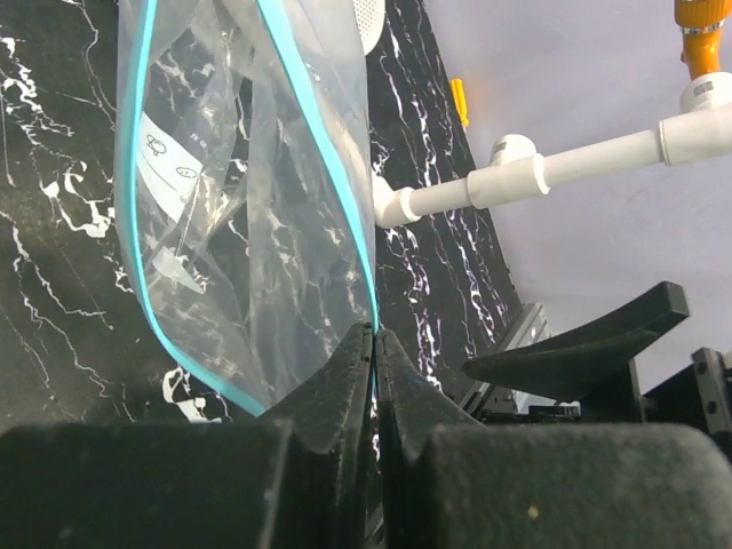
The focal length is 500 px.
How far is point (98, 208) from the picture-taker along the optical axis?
29.9 cm

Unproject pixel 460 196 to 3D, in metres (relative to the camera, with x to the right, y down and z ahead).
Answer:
(0.083, -0.068, 0.432)

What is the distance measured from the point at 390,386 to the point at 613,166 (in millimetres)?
337

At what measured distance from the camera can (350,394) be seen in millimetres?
91

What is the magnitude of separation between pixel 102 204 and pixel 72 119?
51 millimetres

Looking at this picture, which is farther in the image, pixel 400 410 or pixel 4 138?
pixel 4 138

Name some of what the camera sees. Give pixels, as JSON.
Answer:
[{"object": "blue strip", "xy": [336, 170]}, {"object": "bag", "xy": [236, 206]}]

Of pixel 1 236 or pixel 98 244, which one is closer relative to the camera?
pixel 1 236

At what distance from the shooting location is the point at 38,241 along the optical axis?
0.891 feet

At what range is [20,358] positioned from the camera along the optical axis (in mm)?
257

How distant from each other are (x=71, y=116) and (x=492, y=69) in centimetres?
57.2

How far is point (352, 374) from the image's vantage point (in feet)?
0.33

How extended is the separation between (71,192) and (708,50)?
0.45 metres

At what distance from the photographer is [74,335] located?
0.915 ft

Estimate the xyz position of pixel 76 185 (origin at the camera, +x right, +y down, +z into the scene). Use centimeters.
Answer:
(-16.9, -5.2, 29.1)

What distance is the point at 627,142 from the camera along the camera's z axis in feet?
1.16

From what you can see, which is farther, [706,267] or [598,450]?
[706,267]

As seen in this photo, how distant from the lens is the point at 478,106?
28.77 inches
